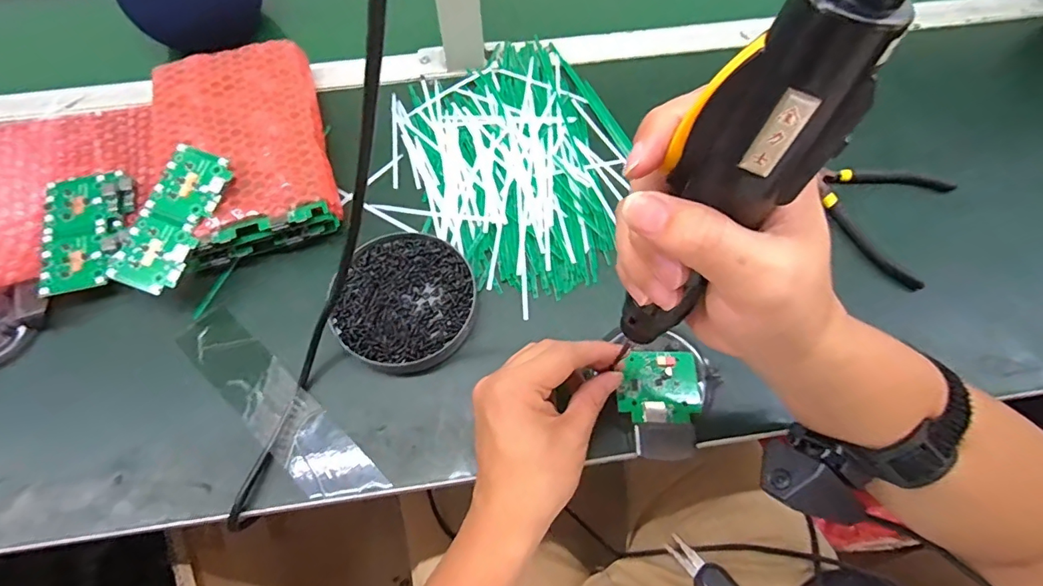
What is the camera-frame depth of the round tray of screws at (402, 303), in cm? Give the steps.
Edge pixels: (331, 313), (475, 313)
Physical size parallel to the image plane ≈ 11.4 cm
Apparent size = 475 - 331 = 144 px
Focal length ≈ 500 px
Depth = focal length * physical size / apparent size = 500 * 11.4 / 144 = 39.6 cm
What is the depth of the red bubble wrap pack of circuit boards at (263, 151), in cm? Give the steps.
Edge pixels: (215, 53), (259, 253)
Physical size parallel to the image plane ≈ 18.4 cm
Apparent size = sqrt((259 - 215)^2 + (253 - 53)^2) = 205 px
Depth = focal length * physical size / apparent size = 500 * 18.4 / 205 = 44.9 cm
